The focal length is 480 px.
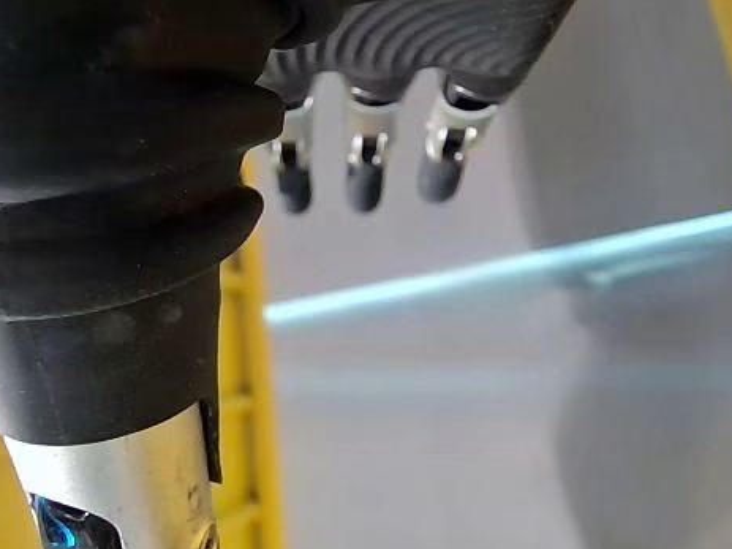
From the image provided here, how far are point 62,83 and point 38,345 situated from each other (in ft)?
0.12

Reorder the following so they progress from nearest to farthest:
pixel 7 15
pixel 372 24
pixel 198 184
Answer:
pixel 7 15 → pixel 198 184 → pixel 372 24

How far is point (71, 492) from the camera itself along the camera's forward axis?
7.2 centimetres

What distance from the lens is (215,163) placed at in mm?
62

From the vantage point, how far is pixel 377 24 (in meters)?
0.09

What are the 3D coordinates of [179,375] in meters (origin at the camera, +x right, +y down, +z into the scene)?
(-0.030, 0.016, 0.074)

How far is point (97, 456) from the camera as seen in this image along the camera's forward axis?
0.07 m

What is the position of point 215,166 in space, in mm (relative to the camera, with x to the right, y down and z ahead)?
(-20, -15, 62)

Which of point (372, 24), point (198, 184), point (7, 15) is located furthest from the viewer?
point (372, 24)

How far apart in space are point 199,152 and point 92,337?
0.03 metres

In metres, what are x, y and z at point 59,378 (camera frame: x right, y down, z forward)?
(-0.044, 0.015, 0.064)

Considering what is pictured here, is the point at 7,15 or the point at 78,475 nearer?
the point at 7,15

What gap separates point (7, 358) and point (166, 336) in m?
0.02

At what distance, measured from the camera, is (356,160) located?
0.18 metres

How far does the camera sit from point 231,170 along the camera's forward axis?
0.07 meters

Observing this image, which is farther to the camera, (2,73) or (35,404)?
(35,404)

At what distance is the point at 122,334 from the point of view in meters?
0.06

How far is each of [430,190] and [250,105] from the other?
14.9 centimetres

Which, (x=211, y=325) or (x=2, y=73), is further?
(x=211, y=325)

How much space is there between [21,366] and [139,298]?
0.02 meters

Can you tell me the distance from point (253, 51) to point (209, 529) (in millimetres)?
86

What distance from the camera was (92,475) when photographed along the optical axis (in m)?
0.07

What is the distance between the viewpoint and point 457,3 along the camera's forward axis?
0.299ft
